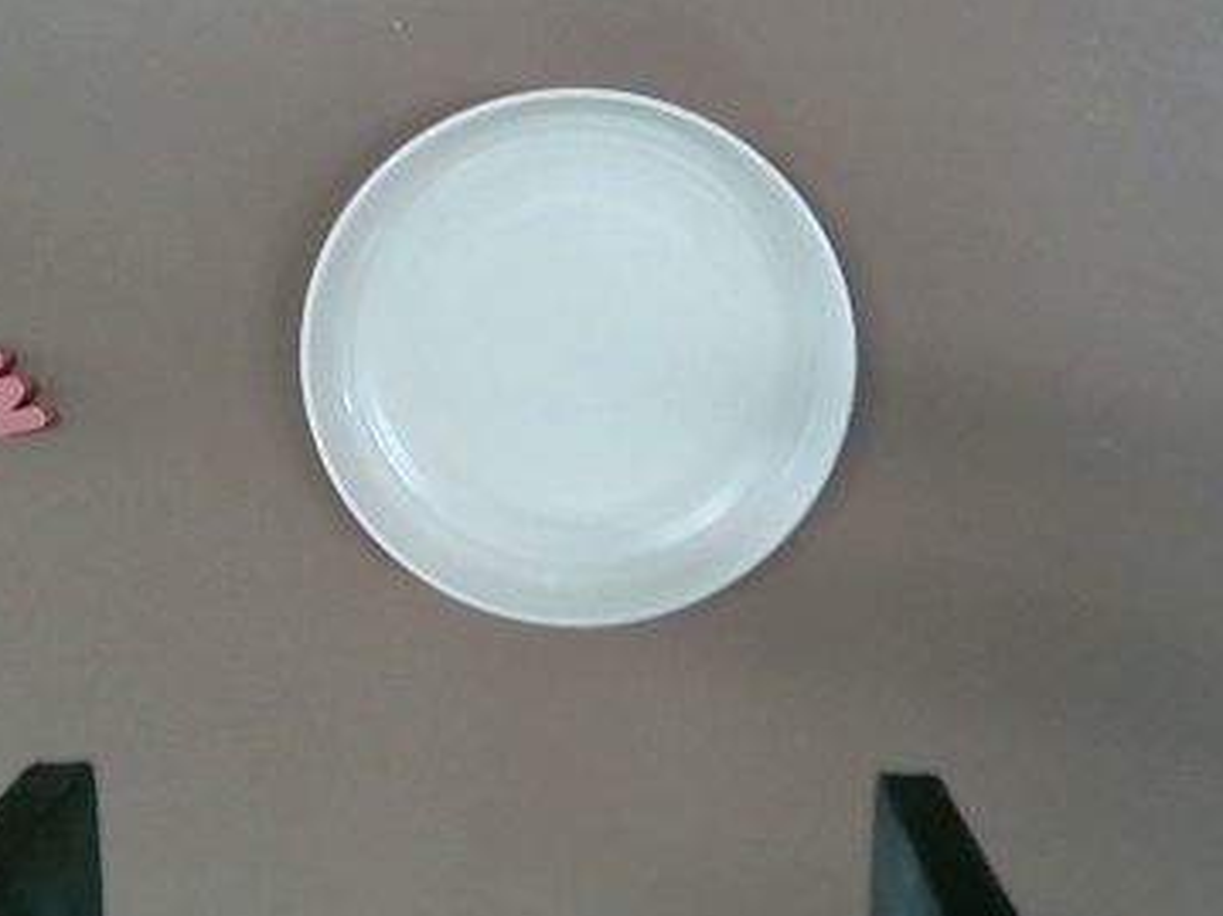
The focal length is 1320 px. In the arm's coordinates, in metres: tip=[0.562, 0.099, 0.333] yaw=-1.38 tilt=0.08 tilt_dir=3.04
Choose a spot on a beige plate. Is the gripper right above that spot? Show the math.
Beige plate: at (577, 355)
Spot straight below the gripper: (566, 313)
Offset right in the image ≈ 0.003 m
Offset up in the image ≈ -0.016 m
Image right, in the arm's axes = (cos(yaw), sin(yaw)) = (cos(-1.38), sin(-1.38)) = (0.190, -0.982)
Image up, in the arm's axes = (-sin(yaw), cos(yaw)) = (0.982, 0.190)
Move = offset right * image right + offset up * image up = 0.003 * (0.190, -0.982) + (-0.016) * (0.982, 0.190) = (-0.015, -0.006) m
Goal = tip + move = (0.562, 0.099) + (-0.015, -0.006) = (0.547, 0.093) m
Distance to move = sqrt((-0.015)^2 + (-0.006)^2) = 0.016 m
Lined up (within 0.02 m)? 0.016 < 0.02, so yes
